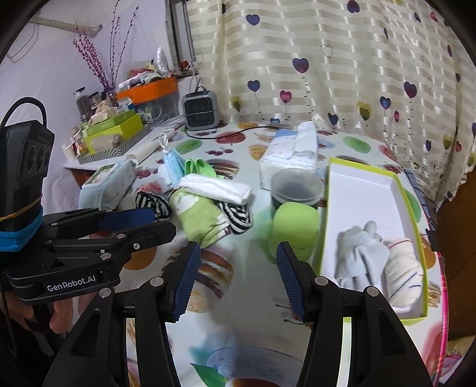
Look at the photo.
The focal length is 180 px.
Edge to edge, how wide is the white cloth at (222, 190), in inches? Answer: about 1.2 in
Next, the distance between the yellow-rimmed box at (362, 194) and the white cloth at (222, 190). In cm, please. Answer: about 24.8 cm
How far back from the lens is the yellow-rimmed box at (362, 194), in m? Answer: about 0.273 m
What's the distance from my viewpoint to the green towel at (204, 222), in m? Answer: about 0.232 m
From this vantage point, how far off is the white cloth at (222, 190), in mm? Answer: about 233 mm
